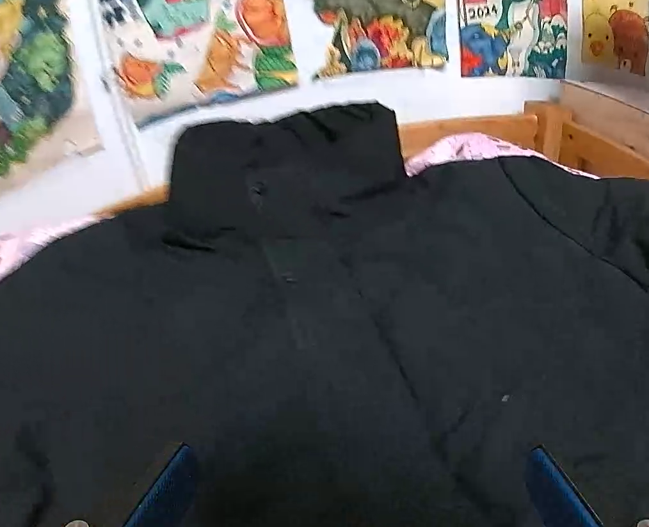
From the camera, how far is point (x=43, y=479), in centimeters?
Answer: The camera is 18.0 cm from point (x=43, y=479).
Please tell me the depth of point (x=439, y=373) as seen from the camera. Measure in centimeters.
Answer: Looks like 24.1 cm.
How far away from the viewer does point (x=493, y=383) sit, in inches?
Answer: 8.7 in from the camera.
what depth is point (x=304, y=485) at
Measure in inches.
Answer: The camera is 7.6 in from point (x=304, y=485).
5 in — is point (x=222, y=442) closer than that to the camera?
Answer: No
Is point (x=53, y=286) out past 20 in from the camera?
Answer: No
